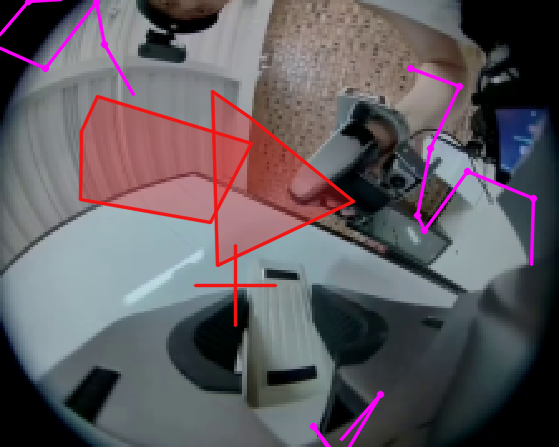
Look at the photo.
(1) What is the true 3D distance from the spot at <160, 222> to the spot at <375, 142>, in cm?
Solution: 33.9 cm
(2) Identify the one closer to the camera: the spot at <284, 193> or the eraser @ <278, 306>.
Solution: the eraser @ <278, 306>
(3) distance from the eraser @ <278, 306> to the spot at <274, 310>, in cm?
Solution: 0.4 cm
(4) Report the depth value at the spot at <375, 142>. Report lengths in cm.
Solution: 10.0 cm
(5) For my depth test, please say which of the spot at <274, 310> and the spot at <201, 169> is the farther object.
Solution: the spot at <201, 169>
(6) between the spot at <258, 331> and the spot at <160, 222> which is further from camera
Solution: the spot at <160, 222>
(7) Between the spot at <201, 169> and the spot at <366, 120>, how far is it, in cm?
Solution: 220.8 cm
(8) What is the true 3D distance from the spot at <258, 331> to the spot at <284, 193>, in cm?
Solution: 191.1 cm
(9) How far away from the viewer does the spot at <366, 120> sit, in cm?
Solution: 9.9 cm
